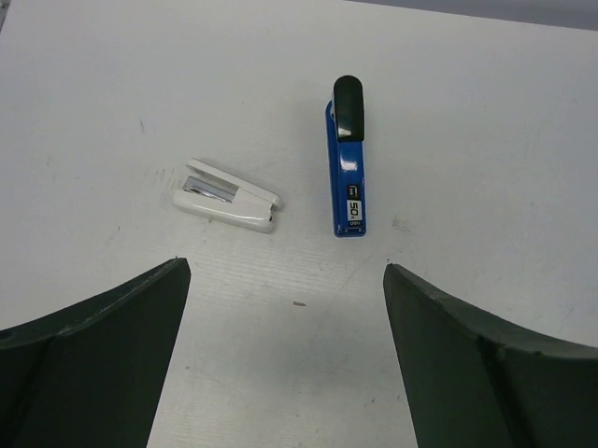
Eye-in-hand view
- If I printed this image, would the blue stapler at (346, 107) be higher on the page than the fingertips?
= yes
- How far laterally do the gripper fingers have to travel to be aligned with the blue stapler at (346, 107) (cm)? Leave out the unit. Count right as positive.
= 5
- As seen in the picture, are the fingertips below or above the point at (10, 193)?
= below
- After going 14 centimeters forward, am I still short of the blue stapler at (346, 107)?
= yes
